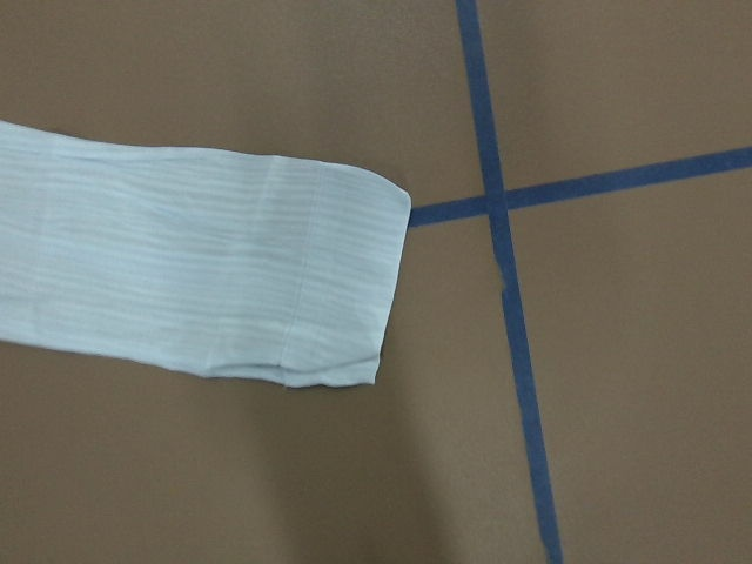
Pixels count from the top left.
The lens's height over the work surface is 29.0 cm.
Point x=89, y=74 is 0.0 cm above the work surface.
